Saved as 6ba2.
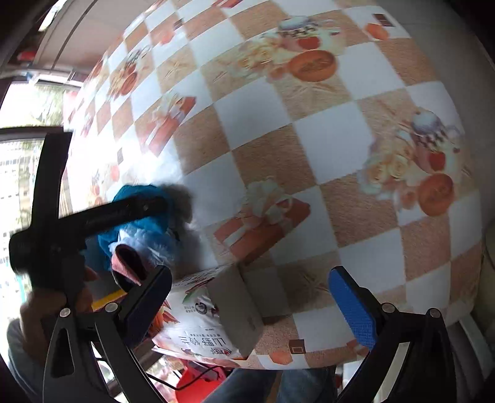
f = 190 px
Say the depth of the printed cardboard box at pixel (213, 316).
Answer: 148 mm.
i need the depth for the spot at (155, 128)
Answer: 218 mm.
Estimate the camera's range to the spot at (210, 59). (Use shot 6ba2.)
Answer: 175 mm.
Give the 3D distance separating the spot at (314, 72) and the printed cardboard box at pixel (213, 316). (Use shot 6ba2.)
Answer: 247 mm.
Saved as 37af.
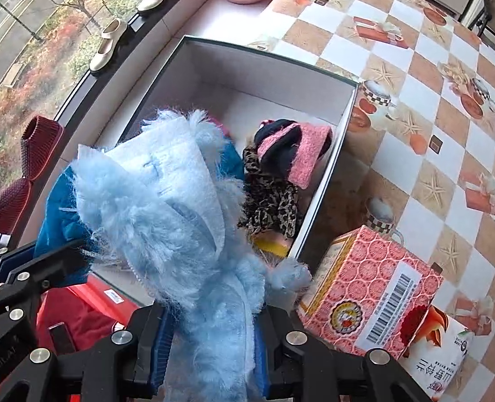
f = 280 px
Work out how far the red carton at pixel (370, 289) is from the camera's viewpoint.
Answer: 159 mm.
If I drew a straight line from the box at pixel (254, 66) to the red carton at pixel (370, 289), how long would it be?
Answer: 260 mm.
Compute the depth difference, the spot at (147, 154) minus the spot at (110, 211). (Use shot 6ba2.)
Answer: 111 mm.
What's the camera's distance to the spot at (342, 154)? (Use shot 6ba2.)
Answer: 150 mm.
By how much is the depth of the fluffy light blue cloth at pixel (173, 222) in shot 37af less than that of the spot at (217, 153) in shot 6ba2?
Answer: 105 mm.
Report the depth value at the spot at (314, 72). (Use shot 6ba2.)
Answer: 142 mm.
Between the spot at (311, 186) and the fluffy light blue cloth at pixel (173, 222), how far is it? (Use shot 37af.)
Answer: 243 mm.
